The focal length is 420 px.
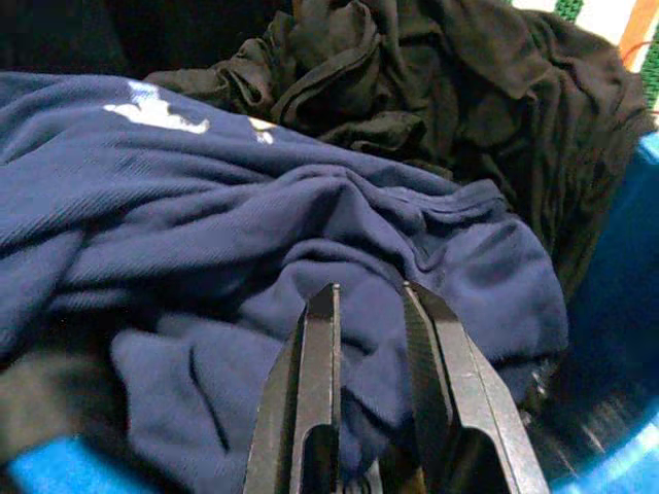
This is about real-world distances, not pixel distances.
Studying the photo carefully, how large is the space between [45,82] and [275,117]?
0.101m

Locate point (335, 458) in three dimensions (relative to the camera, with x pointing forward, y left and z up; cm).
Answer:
(7.0, -0.1, -3.7)

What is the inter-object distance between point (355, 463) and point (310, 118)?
6.44 inches

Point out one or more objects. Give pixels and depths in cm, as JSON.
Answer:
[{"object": "navy garment", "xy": [206, 237], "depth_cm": 13.9}]

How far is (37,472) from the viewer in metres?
0.094

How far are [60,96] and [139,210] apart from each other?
7.5cm

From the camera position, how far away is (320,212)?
171 millimetres

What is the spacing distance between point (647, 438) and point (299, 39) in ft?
0.694

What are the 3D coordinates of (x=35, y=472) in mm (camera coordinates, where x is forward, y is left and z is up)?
(94, 66, -53)

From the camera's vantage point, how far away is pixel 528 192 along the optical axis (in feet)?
0.674

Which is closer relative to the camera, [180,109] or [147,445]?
[147,445]

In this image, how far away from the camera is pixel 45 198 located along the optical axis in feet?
0.392

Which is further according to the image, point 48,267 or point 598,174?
point 598,174

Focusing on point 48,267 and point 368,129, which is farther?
point 368,129

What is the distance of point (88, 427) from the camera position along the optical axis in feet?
0.344

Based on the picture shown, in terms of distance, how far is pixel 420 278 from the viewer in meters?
0.177

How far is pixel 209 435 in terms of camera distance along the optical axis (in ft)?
0.364

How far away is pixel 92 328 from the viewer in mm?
128
